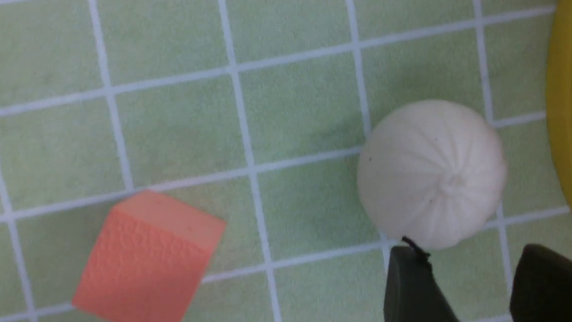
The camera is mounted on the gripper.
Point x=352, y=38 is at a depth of 17.4 cm.
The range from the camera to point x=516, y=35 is 17.5 cm.
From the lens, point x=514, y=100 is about 17.8 cm away.
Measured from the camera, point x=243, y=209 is 18.0 cm away.
